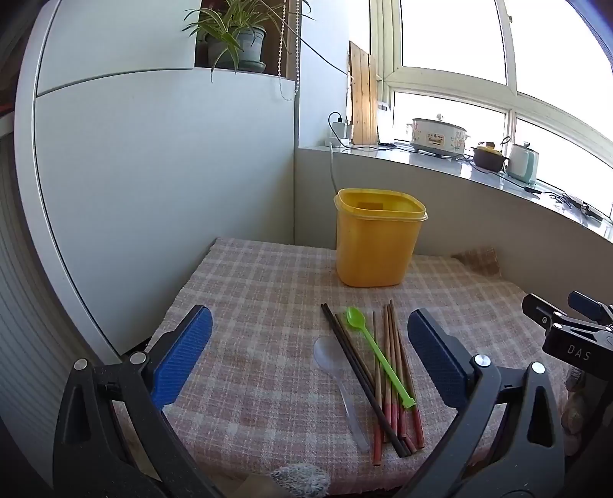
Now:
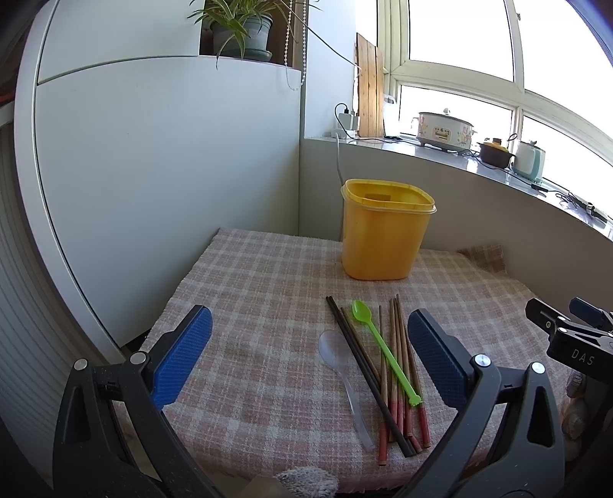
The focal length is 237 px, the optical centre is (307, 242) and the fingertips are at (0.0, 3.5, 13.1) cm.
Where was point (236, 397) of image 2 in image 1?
[235, 402]
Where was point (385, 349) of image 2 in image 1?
[378, 354]
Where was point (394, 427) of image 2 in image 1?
[388, 429]
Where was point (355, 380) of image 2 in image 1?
[350, 384]
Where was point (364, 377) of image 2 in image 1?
[358, 380]
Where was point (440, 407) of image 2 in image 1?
[434, 409]
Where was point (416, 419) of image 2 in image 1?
[410, 420]
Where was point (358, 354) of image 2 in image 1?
[352, 358]
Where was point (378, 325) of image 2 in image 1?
[372, 330]
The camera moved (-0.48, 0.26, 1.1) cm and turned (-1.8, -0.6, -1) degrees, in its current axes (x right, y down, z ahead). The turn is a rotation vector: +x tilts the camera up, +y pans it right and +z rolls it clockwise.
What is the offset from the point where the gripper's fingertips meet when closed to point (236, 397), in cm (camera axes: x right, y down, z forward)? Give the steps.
Match in image 1: (235, 402)
Lens distortion: too large to triangulate
Depth ~ 21.1 cm
Right of the camera ~ -7.8 cm
Down from the camera ~ 17.1 cm
From the fingertips = (right, down, depth) - fingertips = (-7.8, 17.1, 21.1) - (0.0, 3.5, 13.1) = (-7.8, 13.6, 8.0) cm
Is that point where the fingertips would close? no
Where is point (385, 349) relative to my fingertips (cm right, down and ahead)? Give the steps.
Match in image 1: (378, 354)
Lens distortion: too large to triangulate
Depth ~ 26.7 cm
Right of the camera ~ 9.9 cm
Down from the camera ~ 13.6 cm
From the fingertips = (right, down, depth) - fingertips = (9.9, 13.6, 26.7) - (0.0, 3.5, 13.1) = (9.9, 10.1, 13.6) cm
Is that point where the fingertips would close? no
